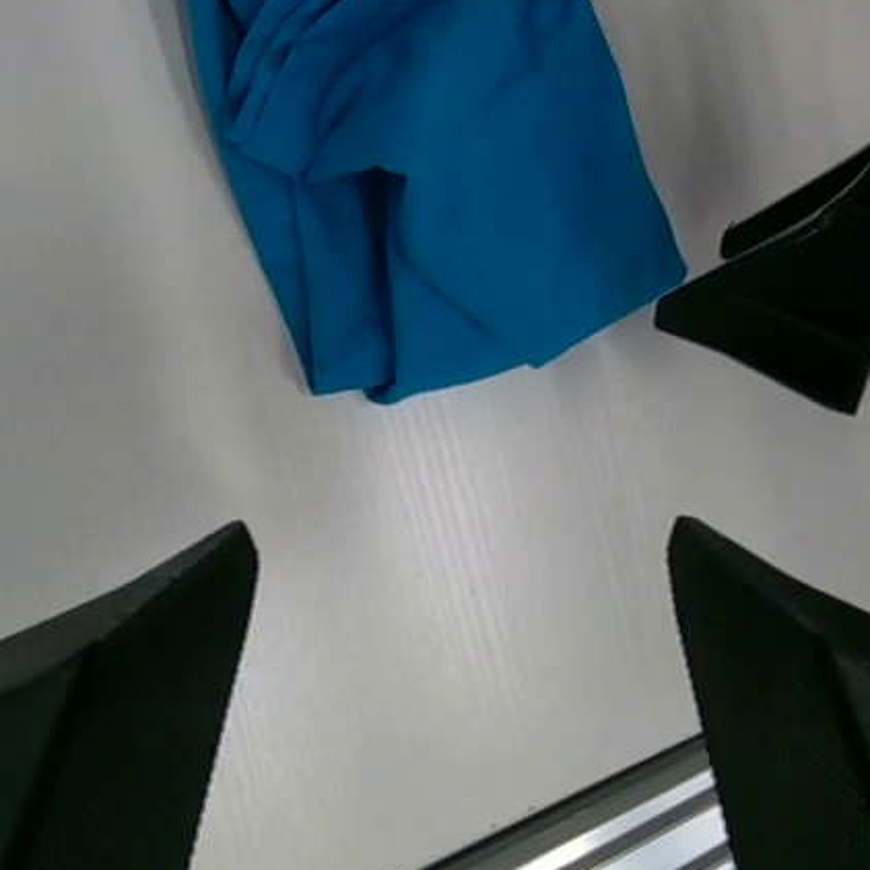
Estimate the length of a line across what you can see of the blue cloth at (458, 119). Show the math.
True size: about 15.3 cm
Edges: (236, 194), (615, 67)
Apparent size = sqrt((615 - 236)^2 + (194 - 67)^2) = 400 px
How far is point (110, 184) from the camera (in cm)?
26.7
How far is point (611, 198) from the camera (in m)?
0.307
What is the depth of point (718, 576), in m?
0.124
